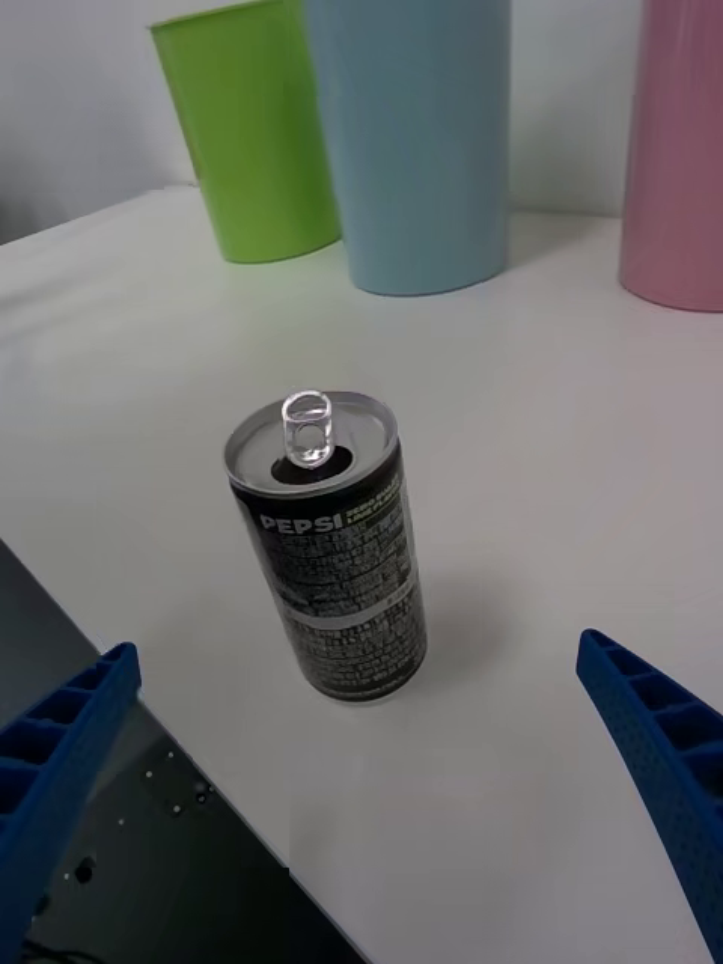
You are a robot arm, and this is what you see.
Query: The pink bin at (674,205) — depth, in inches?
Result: 15.2 inches
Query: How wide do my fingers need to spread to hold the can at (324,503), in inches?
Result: 1.9 inches
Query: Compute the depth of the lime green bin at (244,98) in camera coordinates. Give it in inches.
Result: 21.8 inches
